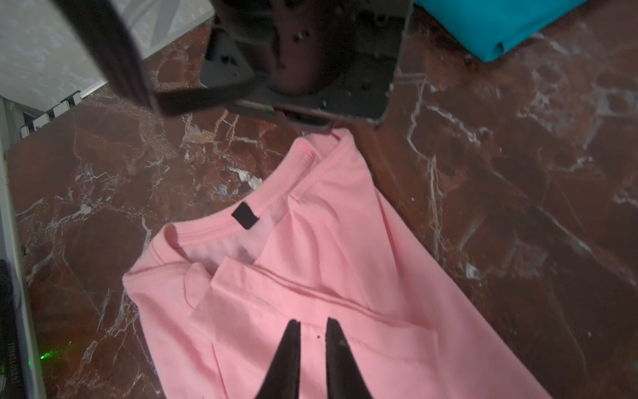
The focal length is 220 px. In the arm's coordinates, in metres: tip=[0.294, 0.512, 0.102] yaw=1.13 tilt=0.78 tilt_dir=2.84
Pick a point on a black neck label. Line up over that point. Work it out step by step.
Black neck label: pixel (244, 215)
Where the gripper would land: (323, 305)
Gap right in the image ≈ -0.069 m
Gap up in the image ≈ 0.068 m
Image right, in the arm's axes = (cos(yaw), sin(yaw)) = (cos(1.13), sin(1.13)) = (0.427, 0.904)
Image up, in the arm's axes = (-sin(yaw), cos(yaw)) = (-0.904, 0.427)
Move = gap right * image right + gap up * image up = -0.069 * (0.427, 0.904) + 0.068 * (-0.904, 0.427) = (-0.091, -0.033) m
New position = tip + move = (0.294, 0.512) + (-0.091, -0.033) = (0.203, 0.479) m
Distance to move = sqrt((-0.091)^2 + (-0.033)^2) = 0.097 m
Lined up to begin with (within 0.02 m)? 0.097 >= 0.02, so no
